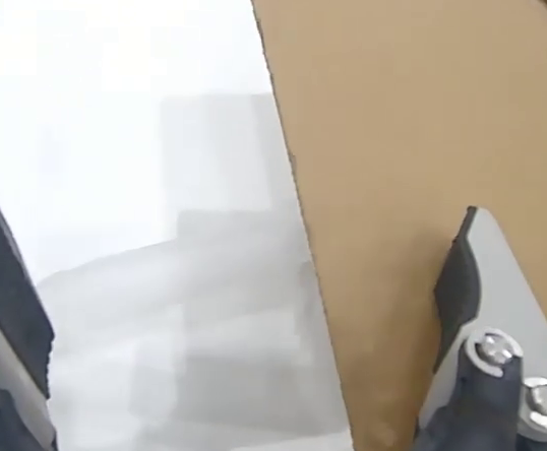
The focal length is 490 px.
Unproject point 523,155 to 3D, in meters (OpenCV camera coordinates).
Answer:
(0.082, -0.023, 0.166)

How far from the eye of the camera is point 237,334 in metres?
0.27

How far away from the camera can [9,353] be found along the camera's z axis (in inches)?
3.21

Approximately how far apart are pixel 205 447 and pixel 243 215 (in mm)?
131

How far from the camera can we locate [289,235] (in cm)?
30.4

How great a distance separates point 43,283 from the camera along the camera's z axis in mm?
253

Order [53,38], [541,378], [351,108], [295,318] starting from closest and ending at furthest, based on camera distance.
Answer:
[541,378]
[351,108]
[295,318]
[53,38]

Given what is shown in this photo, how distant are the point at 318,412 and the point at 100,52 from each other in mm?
281

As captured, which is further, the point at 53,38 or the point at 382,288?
the point at 53,38

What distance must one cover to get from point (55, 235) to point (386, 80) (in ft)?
0.65

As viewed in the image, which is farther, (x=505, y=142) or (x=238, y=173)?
(x=238, y=173)

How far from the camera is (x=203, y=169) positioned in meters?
0.31

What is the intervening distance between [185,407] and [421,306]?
6.10 inches

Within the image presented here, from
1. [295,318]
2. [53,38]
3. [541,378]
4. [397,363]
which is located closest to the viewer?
[541,378]

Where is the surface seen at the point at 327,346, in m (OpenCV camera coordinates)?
(0.030, 0.067, 0.276)

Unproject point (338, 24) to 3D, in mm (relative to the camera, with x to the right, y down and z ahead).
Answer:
(25, -78, 185)

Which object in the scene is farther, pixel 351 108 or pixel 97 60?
pixel 97 60

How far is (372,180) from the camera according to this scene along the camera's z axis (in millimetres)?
144

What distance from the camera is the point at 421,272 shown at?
0.443 ft

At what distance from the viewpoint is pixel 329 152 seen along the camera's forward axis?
0.15 m

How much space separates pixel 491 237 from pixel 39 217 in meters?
0.24

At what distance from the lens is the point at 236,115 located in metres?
0.34

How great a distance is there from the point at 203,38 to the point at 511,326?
335mm
